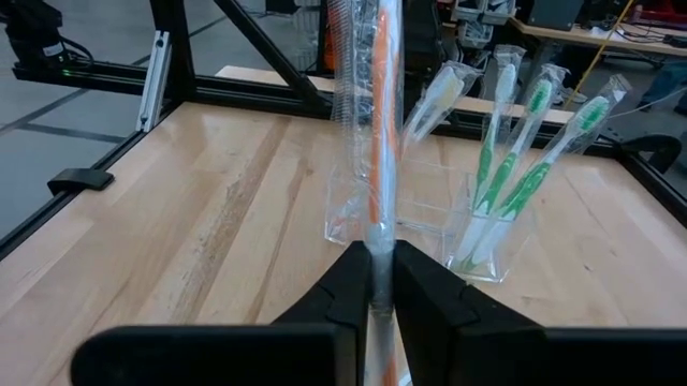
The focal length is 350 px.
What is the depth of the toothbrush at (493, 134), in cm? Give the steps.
Physical size ≈ 12.2 cm
Edge pixels: (477, 202), (510, 64)
Size in pixels = √((510 - 477)² + (202 - 64)²) = 142 px
Distance = focal length · physical size / size in pixels = 350 · 12.2 / 142 = 30.1 cm
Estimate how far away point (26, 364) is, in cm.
23.4
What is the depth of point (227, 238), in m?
0.341
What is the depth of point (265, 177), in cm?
42.5
